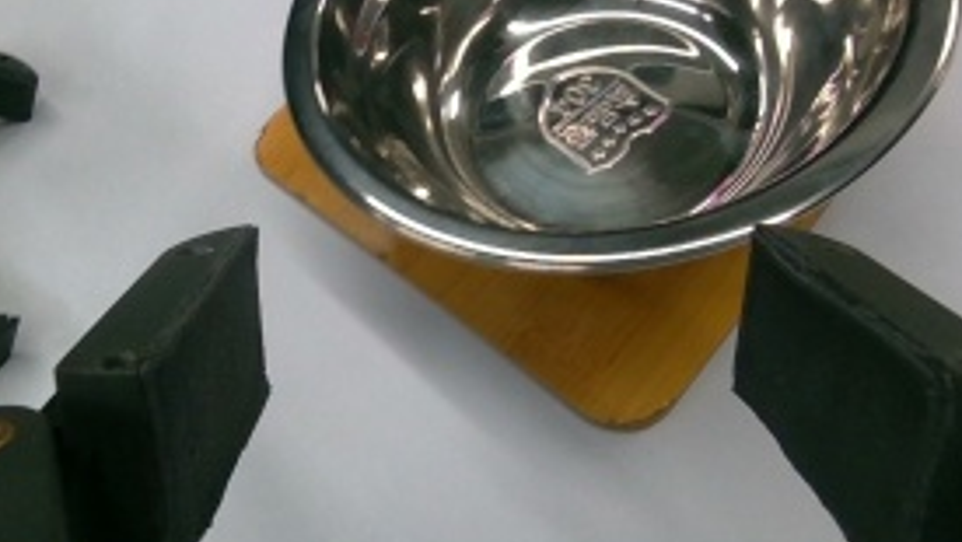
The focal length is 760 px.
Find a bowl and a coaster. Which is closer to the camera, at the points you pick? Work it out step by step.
Bowl: pixel (624, 19), depth ≈ 20.6 cm
Coaster: pixel (613, 337), depth ≈ 16.9 cm
Depths: 16.9 < 20.6
Closer: coaster
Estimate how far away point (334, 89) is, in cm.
16.9
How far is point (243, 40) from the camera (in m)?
0.26
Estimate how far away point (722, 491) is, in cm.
15.1
